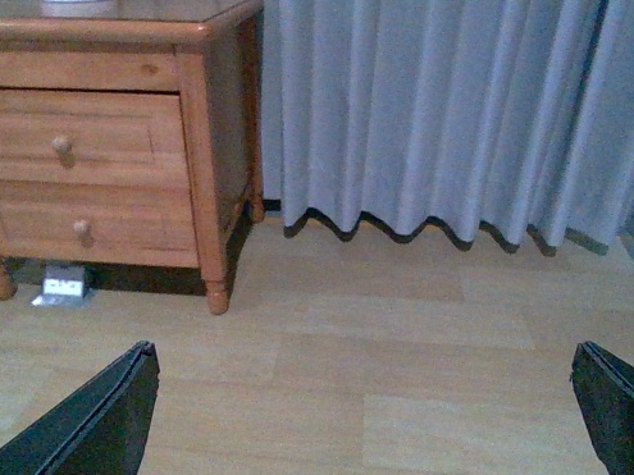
Range to the spot at (447,268)?
Answer:
Roughly 110.5 centimeters
Say how much deeper the spot at (495,64) sits than the spot at (488,435).
Answer:
Roughly 20.6 centimeters
What's the camera's distance to the spot at (206,325)?
Answer:
Roughly 93.9 centimeters
Let me know the depth of the spot at (196,350).
Answer:
Roughly 88.1 centimeters
